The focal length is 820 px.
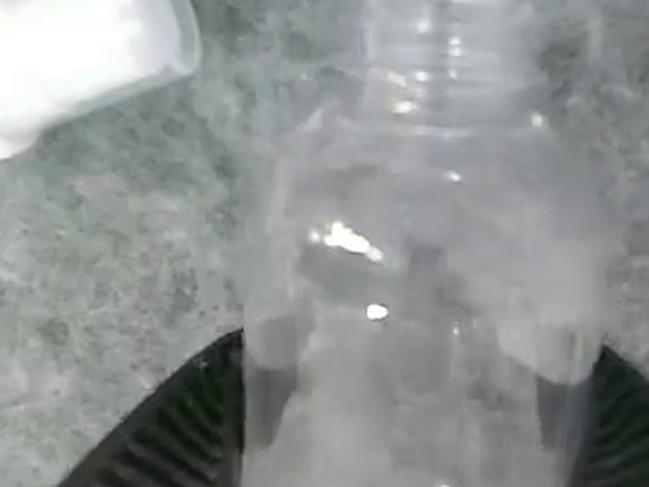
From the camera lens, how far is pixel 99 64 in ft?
0.327

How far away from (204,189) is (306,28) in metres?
0.028

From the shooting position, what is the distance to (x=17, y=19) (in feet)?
0.324

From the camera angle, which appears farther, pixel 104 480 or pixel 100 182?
pixel 100 182

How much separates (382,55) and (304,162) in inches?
0.70

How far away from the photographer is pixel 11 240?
126mm

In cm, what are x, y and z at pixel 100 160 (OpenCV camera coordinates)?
(-3.2, -1.2, 12.1)

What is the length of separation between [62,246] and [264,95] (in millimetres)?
38

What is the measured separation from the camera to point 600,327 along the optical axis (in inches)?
4.92

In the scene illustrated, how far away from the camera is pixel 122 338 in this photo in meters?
0.131

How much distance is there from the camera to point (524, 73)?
110 mm

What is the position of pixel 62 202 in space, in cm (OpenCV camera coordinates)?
(-3.8, -0.6, 12.4)

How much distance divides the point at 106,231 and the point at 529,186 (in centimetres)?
6.2

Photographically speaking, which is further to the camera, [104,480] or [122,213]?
[122,213]

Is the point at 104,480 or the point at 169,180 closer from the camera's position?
the point at 104,480

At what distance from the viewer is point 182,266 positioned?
0.415 ft

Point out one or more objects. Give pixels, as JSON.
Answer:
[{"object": "clear bottle", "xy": [435, 198]}]

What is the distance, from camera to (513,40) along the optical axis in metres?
0.109
